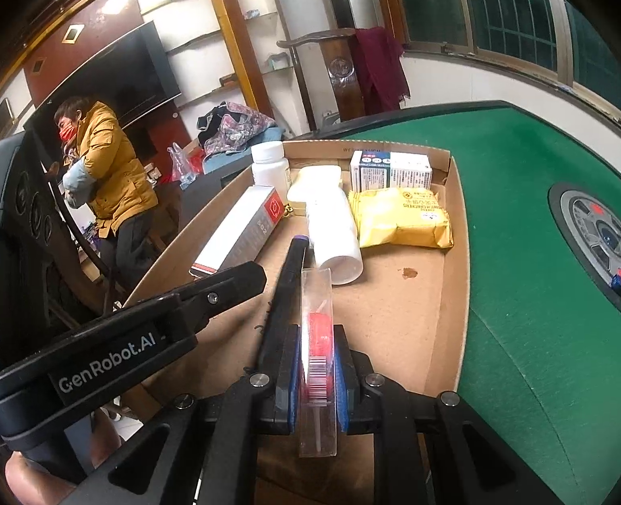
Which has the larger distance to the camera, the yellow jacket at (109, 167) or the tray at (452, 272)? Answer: the yellow jacket
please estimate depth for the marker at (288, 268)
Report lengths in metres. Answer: 0.164 metres
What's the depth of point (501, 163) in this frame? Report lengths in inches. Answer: 10.1 inches
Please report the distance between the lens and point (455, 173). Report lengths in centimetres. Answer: 19.1 centimetres
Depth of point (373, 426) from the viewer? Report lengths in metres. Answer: 0.061 metres
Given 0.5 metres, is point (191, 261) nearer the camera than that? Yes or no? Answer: yes
